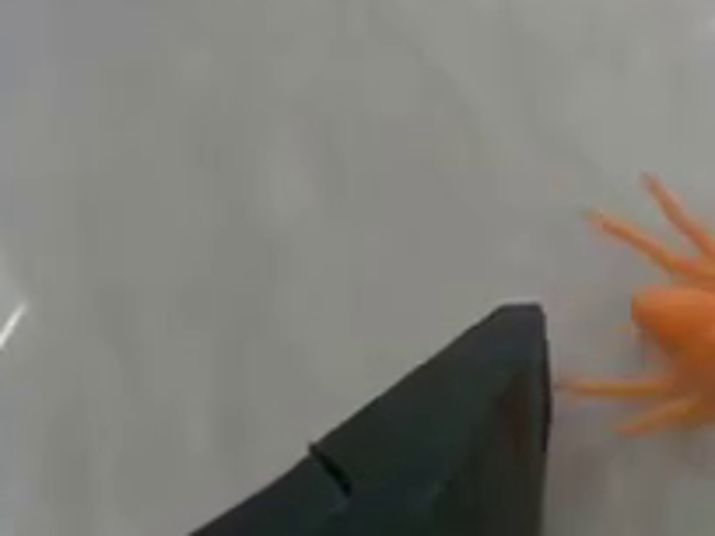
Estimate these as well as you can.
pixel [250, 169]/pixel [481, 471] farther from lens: Pixel [250, 169].
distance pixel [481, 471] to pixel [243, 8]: 10 centimetres.
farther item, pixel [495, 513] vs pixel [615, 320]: Pixel [615, 320].
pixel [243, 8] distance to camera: 16 centimetres.
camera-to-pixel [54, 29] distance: 16 centimetres.
